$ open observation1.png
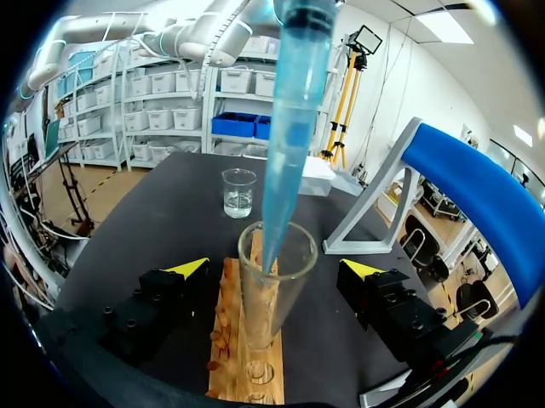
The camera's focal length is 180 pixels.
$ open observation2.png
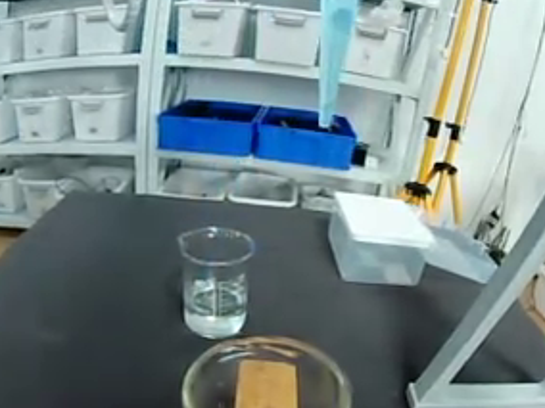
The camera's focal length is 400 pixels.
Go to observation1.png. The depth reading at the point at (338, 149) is 183.8 cm.
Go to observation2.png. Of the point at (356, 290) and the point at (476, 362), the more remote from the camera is the point at (356, 290).
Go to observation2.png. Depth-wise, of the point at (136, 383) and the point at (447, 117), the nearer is the point at (136, 383).
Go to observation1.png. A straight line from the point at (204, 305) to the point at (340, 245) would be 25.7 cm long.
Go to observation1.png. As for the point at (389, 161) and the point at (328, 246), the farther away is the point at (328, 246).
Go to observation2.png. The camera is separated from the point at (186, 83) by 217.5 cm.
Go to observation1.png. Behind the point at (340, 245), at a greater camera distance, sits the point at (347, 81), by 90.6 cm.
